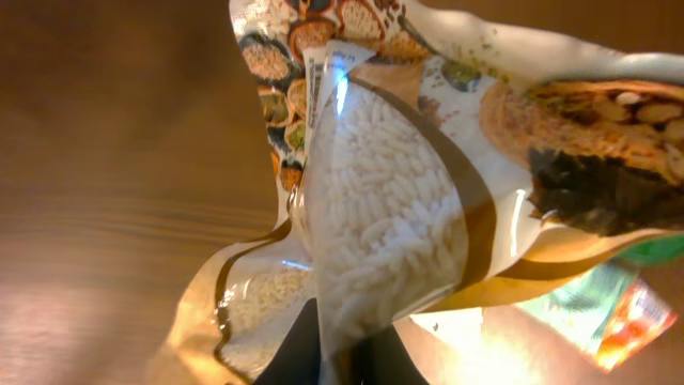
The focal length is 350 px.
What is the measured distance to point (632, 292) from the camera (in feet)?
1.052

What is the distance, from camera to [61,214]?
34.7 centimetres

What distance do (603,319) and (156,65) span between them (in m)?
0.483

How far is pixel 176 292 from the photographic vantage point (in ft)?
1.143

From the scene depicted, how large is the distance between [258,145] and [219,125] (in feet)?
0.138

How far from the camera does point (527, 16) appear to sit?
31.4 centimetres

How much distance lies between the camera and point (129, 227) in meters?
0.345

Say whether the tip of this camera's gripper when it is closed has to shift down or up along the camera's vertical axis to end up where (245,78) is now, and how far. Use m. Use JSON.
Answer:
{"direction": "up", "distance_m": 0.142}

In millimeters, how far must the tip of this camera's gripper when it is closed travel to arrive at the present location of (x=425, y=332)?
280

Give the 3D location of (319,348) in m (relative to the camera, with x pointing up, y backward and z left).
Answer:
(-0.033, -0.073, 0.004)

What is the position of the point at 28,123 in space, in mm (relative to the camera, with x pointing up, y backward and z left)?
(67, -341, 308)

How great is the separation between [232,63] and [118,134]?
0.133 meters

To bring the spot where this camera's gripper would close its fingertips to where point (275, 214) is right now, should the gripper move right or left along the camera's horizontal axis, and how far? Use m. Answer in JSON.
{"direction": "left", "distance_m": 0.062}

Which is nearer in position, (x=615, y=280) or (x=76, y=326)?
(x=615, y=280)

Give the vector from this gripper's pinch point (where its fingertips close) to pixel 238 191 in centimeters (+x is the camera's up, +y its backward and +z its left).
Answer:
(3.4, -24.3, 9.7)

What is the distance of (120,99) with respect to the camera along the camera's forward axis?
33.5 centimetres

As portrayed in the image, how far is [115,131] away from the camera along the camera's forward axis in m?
0.338

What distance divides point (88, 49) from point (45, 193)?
14.9cm

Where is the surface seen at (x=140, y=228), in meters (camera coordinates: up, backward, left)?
(-0.037, -0.345, 0.198)

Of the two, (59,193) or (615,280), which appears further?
(59,193)

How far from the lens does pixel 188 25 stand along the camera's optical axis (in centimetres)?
32.7

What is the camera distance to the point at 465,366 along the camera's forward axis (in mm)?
341

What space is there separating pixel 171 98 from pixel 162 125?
0.027m

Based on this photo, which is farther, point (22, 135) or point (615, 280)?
point (22, 135)

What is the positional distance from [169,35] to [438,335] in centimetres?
38.9
